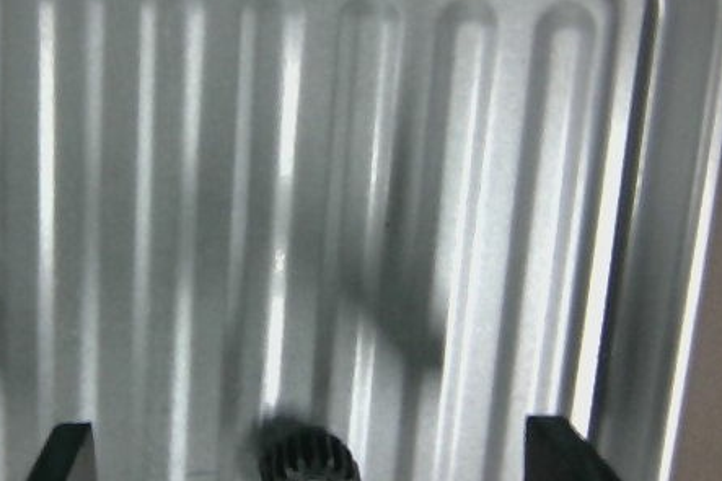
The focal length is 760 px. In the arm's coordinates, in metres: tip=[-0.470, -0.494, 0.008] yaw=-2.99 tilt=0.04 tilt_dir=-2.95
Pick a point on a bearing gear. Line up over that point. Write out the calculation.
Bearing gear: pixel (308, 473)
Where the gripper would land: (304, 435)
Error right in the picture: about 0.000 m
Error up in the picture: about -0.006 m
Picture right, in the arm's axes = (cos(yaw), sin(yaw)) = (cos(-2.99), sin(-2.99)) = (-0.989, -0.151)
Picture up, in the arm's axes = (-sin(yaw), cos(yaw)) = (0.151, -0.989)
Move = error right * picture right + error up * picture up = 0.000 * (-0.989, -0.151) + (-0.006) * (0.151, -0.989) = (-0.001, 0.006) m
Target = tip + move = (-0.470, -0.494) + (-0.001, 0.006) = (-0.471, -0.488) m
Length of the move = sqrt((-0.001)^2 + 0.006^2) = 0.006 m
Already lined up (within 0.02 m)? 0.006 < 0.02, so yes
